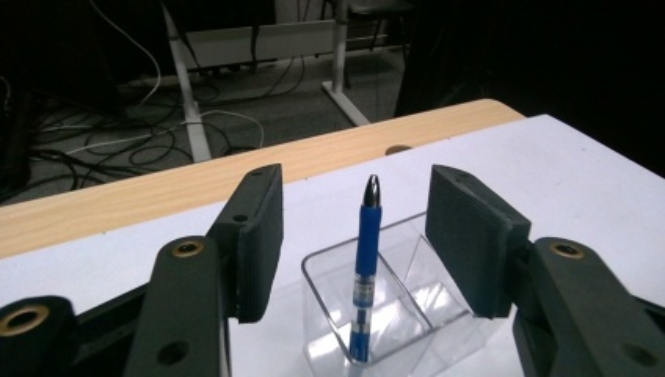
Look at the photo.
<question>So how far away from us is point x=21, y=46 in this picture?</question>
<answer>1.3m</answer>
<question>How much distance separates the camera from point x=499, y=18?</question>
<answer>1.1m</answer>
<question>I need to know: is point x=366, y=52 over 5m from the camera? Write 1 for yes and 0 for no.</question>
<answer>0</answer>
